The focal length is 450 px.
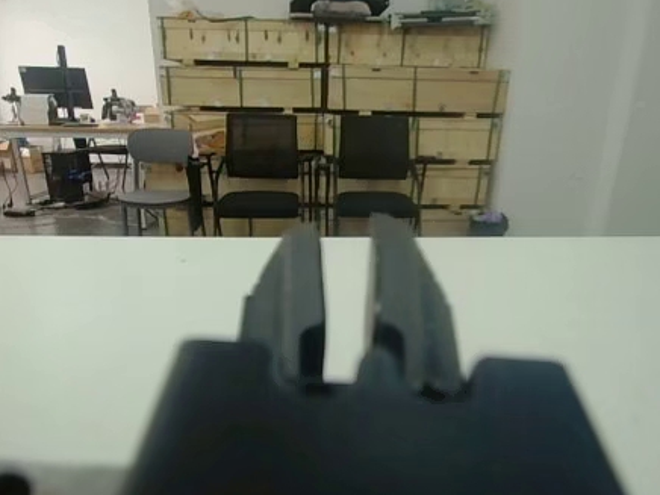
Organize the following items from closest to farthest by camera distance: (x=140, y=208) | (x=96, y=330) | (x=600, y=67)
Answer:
(x=96, y=330), (x=140, y=208), (x=600, y=67)

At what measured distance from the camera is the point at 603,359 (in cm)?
34.8

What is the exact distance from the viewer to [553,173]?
2.755 metres

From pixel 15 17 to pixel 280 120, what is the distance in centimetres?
277.1

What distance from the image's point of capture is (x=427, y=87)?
288.9 cm

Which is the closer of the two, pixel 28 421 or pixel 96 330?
pixel 28 421

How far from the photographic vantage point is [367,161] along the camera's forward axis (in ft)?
9.015

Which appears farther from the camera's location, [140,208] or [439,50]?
[439,50]

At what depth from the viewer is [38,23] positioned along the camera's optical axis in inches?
147.31

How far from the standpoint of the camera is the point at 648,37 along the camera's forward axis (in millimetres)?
2451

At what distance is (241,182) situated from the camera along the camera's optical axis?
105.97 inches

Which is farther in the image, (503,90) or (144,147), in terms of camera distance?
(503,90)

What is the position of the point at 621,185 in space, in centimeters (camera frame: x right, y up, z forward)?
(173.0, 36.9, 261.9)

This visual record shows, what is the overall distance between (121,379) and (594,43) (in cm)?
307.6

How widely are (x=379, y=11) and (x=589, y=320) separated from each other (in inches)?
118.87

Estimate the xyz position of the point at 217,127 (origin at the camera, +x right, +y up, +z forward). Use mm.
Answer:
(-665, 706, 2695)

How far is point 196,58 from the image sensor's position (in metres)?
3.058

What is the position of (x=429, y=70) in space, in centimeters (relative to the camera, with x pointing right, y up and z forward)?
(63.1, 112.4, 287.2)

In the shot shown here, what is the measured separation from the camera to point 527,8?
2607mm

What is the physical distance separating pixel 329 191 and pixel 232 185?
1.947 feet

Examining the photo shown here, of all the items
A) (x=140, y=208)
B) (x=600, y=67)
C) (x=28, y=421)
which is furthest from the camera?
(x=600, y=67)

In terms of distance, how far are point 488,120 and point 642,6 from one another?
971 millimetres

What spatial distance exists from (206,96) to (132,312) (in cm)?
294.0
